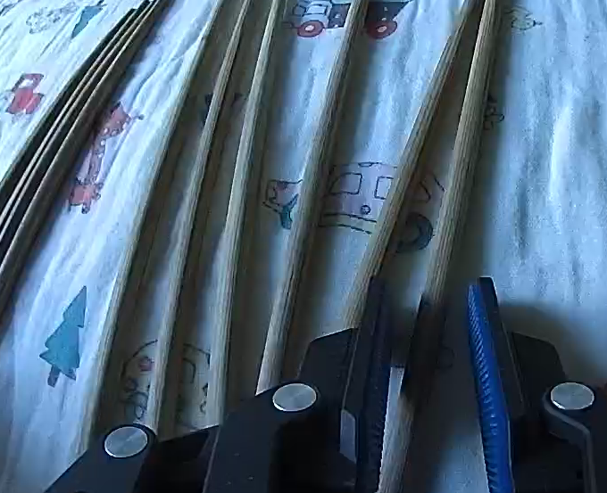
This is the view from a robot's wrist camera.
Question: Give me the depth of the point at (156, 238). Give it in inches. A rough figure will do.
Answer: about 7 inches

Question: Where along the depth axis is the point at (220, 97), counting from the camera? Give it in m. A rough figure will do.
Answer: about 0.19 metres

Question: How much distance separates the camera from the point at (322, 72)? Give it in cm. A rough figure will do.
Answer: about 19 centimetres

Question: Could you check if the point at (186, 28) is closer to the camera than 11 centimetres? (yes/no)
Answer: no

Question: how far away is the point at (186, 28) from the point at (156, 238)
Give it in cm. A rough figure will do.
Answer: about 12 centimetres

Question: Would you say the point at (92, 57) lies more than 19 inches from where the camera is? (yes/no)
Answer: no

